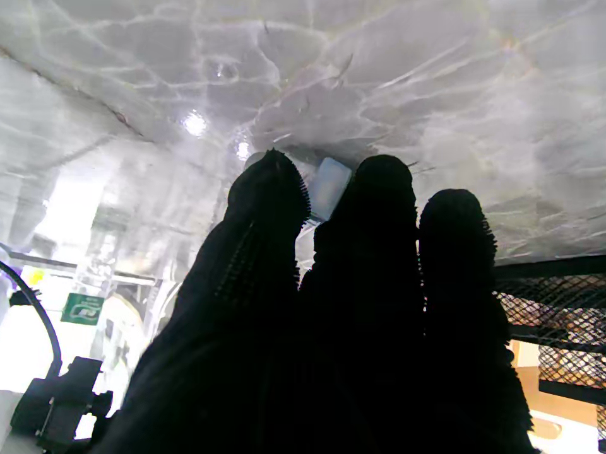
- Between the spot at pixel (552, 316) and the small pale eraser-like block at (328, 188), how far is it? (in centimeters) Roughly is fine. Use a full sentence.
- Between the small pale eraser-like block at (328, 188) and the spot at pixel (552, 316), the distance is 17 cm.
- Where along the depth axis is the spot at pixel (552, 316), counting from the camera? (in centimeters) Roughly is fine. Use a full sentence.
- The camera is separated from the spot at pixel (552, 316) by 19 cm.
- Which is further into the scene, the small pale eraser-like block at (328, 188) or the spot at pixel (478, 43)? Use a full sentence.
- Between the small pale eraser-like block at (328, 188) and the spot at pixel (478, 43), the more distant from the lens is the small pale eraser-like block at (328, 188).
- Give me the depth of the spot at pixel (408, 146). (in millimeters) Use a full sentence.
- From where the picture was taken, the spot at pixel (408, 146) is about 99 mm away.
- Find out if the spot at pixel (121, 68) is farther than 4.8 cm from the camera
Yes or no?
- yes
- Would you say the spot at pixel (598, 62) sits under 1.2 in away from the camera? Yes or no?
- no
